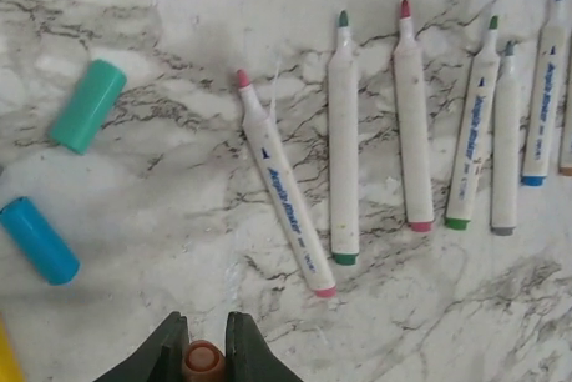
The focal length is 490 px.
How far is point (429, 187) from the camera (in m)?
0.25
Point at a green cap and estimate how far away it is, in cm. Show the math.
Location: (100, 86)
Edges: (65, 145), (113, 65)
Size in pixels = √((113 − 65)² + (145 − 65)²) = 93 px
Real size ≈ 3.1 cm
Depth = focal length × real size ÷ size in pixels = 490 × 3.1 ÷ 93 = 16.3 cm
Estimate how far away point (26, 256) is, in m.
0.17
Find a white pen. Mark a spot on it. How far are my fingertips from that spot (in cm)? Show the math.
Where the fingertips would meet: at (207, 323), depth ≈ 14.9 cm
White pen: at (261, 131), depth ≈ 19.4 cm
Ahead = object depth − fingertip depth = 19.4 − 14.9 = 4.5 cm
Right of the fingertips ≈ 1.9 cm
Down from the fingertips ≈ -7.0 cm
Total distance = √(ahead² + right² + down²) = √(4.5² + 1.9² + (-7.0)²) = 8.5 cm
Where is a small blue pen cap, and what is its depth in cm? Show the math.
Location: (20, 217)
Edges: (10, 204), (70, 280)
Size in pixels = √((70 − 10)² + (280 − 204)²) = 97 px
Real size ≈ 3.2 cm
Depth = focal length × real size ÷ size in pixels = 490 × 3.2 ÷ 97 = 16.2 cm
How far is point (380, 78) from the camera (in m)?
0.23
